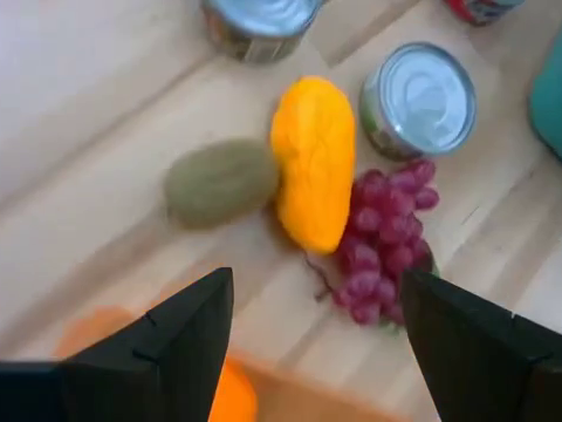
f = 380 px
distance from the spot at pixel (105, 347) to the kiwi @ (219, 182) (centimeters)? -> The distance separating the spot at pixel (105, 347) and the kiwi @ (219, 182) is roughly 15.8 centimeters.
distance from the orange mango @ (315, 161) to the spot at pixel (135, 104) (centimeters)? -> The distance separating the orange mango @ (315, 161) and the spot at pixel (135, 104) is roughly 12.2 centimeters.
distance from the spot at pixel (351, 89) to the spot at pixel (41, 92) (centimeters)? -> The distance separating the spot at pixel (351, 89) and the spot at pixel (41, 92) is roughly 21.1 centimeters.
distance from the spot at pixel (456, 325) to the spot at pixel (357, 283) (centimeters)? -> The distance separating the spot at pixel (456, 325) and the spot at pixel (357, 283) is roughly 15.5 centimeters.
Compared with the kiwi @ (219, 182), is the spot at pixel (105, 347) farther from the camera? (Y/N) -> N
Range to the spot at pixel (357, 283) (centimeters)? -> The spot at pixel (357, 283) lies at roughly 23.2 centimeters from the camera.
